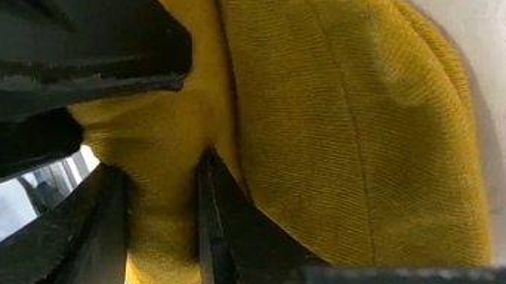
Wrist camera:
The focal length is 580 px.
In order to align with the mustard-yellow fabric sock seen at (326,89), should the arm translate left or right?
[1] right
[2] left
1
